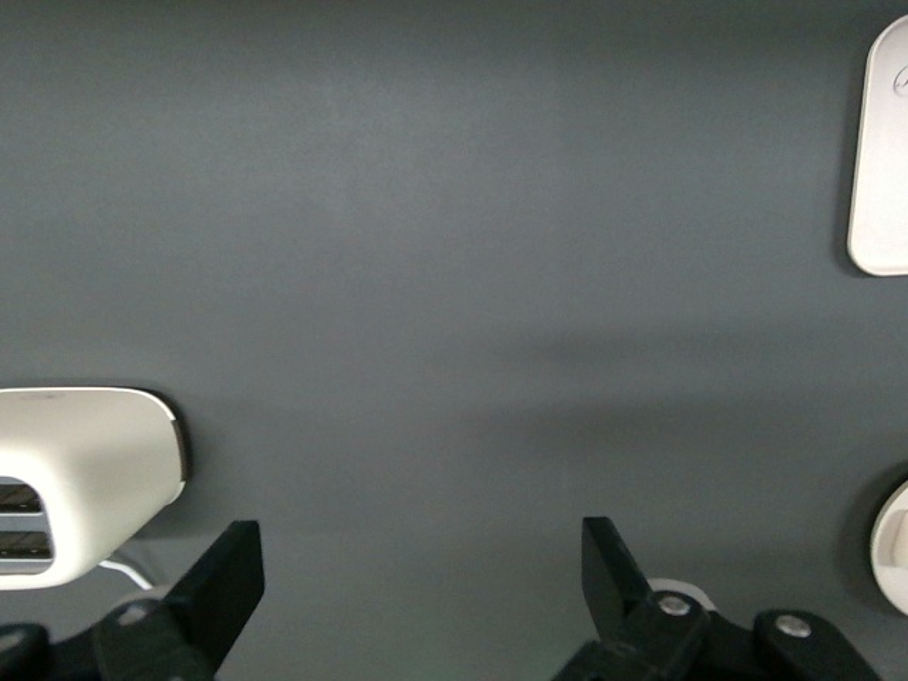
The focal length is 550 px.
**Locate the white toaster and estimate the distance from the camera (centimeters).**
x=84, y=474, 44.2 cm

